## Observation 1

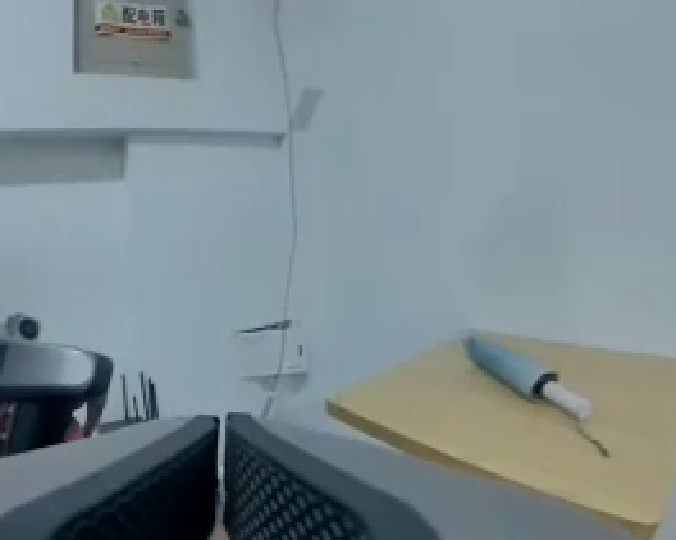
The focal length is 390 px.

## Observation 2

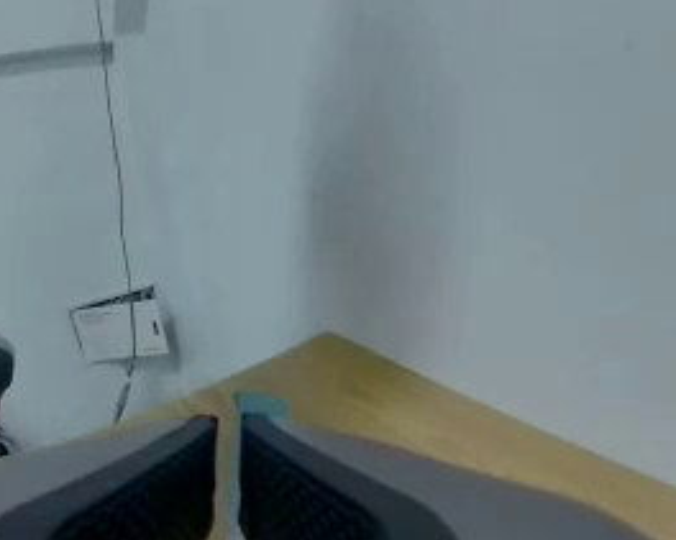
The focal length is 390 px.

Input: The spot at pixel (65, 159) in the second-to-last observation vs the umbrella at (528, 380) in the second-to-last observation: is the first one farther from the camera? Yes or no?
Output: Yes
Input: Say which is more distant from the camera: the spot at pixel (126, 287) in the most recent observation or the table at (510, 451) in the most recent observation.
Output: The spot at pixel (126, 287) in the most recent observation
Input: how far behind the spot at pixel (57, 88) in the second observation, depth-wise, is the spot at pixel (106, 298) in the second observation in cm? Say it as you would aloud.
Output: Twenty-four centimetres
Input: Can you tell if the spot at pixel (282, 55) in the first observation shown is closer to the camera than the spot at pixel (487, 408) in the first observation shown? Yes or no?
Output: No
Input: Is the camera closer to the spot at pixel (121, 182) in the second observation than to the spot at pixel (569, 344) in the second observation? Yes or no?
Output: No
